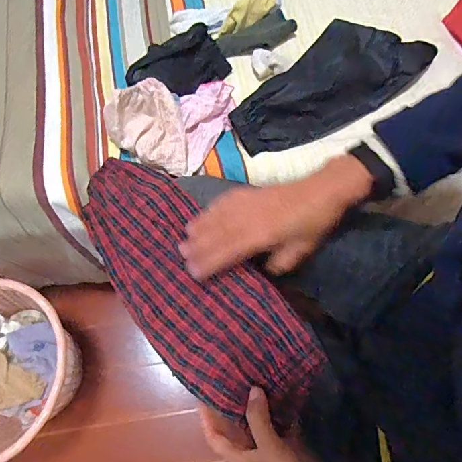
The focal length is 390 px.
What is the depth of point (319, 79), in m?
0.600
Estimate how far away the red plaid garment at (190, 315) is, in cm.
45.8
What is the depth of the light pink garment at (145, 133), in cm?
54.3
